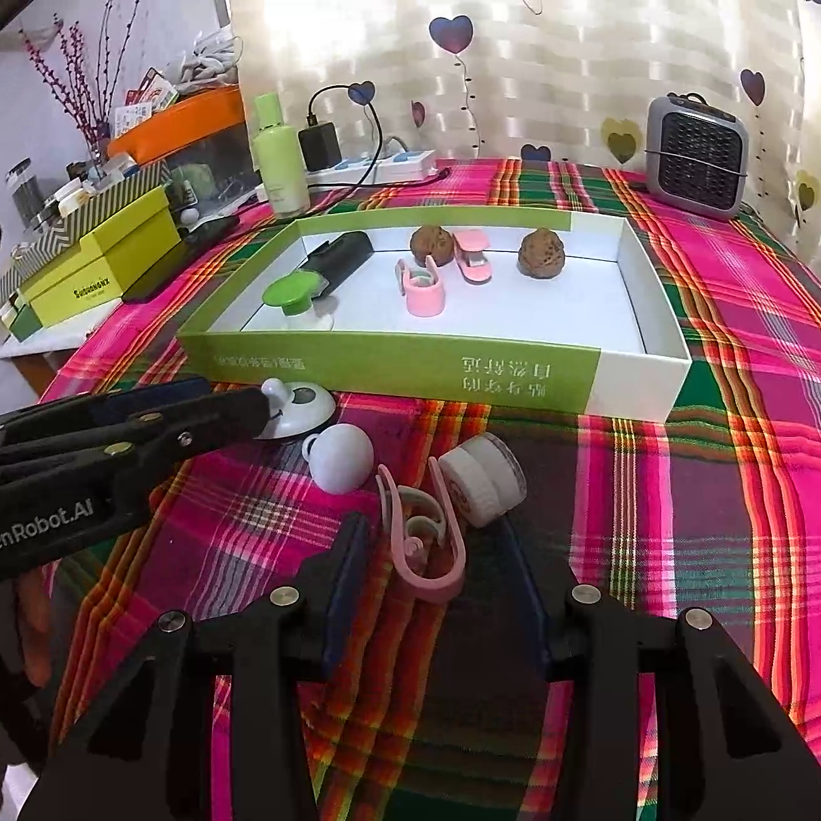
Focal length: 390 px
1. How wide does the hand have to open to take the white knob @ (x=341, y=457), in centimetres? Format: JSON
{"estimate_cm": 2.4}
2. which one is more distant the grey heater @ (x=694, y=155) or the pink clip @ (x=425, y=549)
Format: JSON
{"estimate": "grey heater"}
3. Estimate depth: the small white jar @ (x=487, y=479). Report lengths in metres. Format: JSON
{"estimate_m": 0.112}
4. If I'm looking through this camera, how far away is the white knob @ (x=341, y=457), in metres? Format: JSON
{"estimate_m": 0.132}
